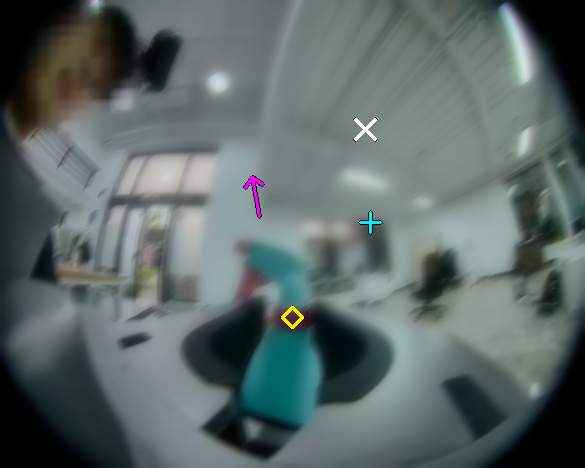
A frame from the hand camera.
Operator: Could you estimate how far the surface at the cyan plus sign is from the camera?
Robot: 14.0ft
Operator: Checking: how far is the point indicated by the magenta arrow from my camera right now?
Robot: 10.6ft
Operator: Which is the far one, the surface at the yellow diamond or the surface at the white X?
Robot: The surface at the white X
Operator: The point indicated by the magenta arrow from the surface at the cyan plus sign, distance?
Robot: 12.9ft
